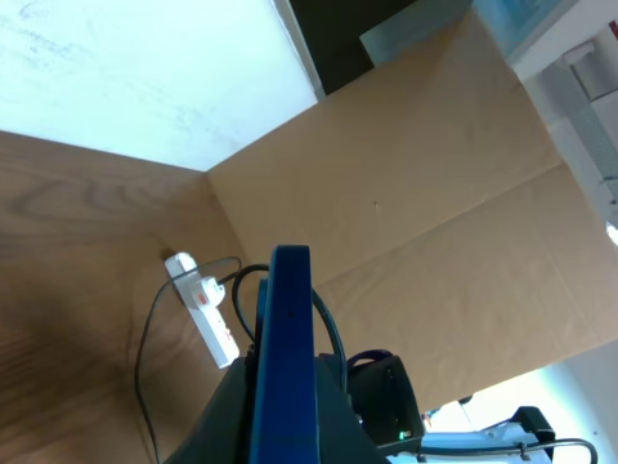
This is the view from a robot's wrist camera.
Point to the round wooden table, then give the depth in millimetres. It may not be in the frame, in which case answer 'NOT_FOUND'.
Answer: NOT_FOUND
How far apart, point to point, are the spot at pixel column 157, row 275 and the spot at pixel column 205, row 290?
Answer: approximately 80 mm
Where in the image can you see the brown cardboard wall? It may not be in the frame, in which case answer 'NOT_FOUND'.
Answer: column 431, row 193
